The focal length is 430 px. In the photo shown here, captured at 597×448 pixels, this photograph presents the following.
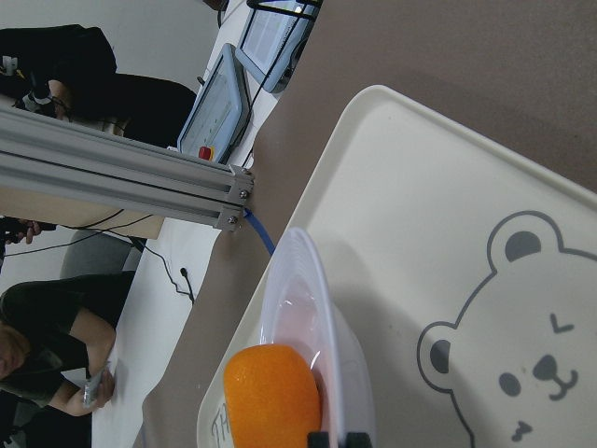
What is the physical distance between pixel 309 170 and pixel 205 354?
0.252m

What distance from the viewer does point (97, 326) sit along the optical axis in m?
1.338

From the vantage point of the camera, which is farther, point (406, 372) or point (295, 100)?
point (295, 100)

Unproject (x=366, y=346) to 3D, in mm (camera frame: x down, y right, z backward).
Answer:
(79, 43, -273)

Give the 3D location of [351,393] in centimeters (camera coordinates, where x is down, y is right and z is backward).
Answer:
(7.0, 2.1, -17.6)

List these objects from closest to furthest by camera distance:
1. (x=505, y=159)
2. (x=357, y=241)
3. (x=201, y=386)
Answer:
(x=505, y=159) → (x=357, y=241) → (x=201, y=386)

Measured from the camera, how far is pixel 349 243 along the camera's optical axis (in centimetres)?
30.6

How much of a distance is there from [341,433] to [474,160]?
0.155 m

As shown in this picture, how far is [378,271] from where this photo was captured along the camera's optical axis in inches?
10.88

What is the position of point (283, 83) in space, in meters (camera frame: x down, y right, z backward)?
(-0.215, -0.024, -0.665)

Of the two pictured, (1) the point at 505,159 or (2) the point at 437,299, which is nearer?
(1) the point at 505,159

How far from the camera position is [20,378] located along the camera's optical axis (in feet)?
4.260

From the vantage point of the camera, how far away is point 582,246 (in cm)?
17.7

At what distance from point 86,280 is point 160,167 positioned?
1216mm

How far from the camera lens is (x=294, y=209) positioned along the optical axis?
0.383 metres

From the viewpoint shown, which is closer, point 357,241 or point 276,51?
point 357,241

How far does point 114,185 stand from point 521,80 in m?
0.341

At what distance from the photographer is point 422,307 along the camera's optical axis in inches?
9.49

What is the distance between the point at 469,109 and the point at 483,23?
5.0 centimetres

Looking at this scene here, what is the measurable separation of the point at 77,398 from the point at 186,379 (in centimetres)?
102.7

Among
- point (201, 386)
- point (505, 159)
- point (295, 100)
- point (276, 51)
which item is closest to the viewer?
point (505, 159)

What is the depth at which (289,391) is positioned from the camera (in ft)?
0.672

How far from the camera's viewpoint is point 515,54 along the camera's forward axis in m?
0.223
